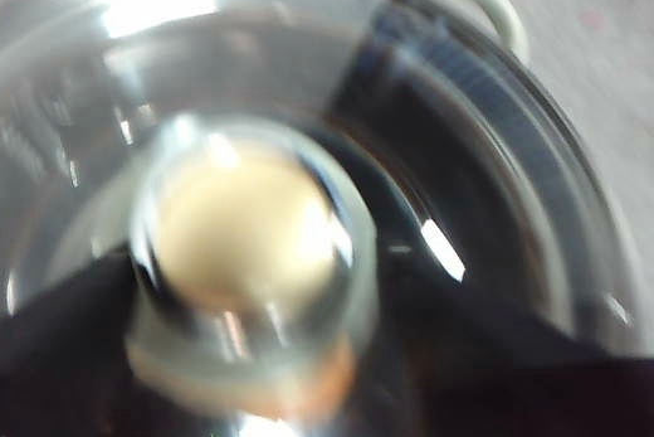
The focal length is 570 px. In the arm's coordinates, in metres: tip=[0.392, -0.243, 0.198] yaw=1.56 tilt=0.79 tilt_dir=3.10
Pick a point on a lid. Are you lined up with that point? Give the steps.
Lid: pixel (224, 184)
Spot straight below the gripper: (260, 253)
Error right in the image ≈ -0.008 m
Error up in the image ≈ 0.013 m
Image right, in the arm's axes = (cos(yaw), sin(yaw)) = (cos(1.56), sin(1.56)) = (0.011, 1.000)
Image up, in the arm's axes = (-sin(yaw), cos(yaw)) = (-1.000, 0.011)
Move = error right × image right + error up × image up = -0.008 × (0.011, 1.000) + 0.013 × (-1.000, 0.011) = (-0.013, -0.008) m
Goal = tip + move = (0.392, -0.243) + (-0.013, -0.008) = (0.379, -0.251) m
Length of the move = √((-0.013)² + (-0.008)²) = 0.015 m
Lined up (within 0.02 m)? 0.015 < 0.02, so yes
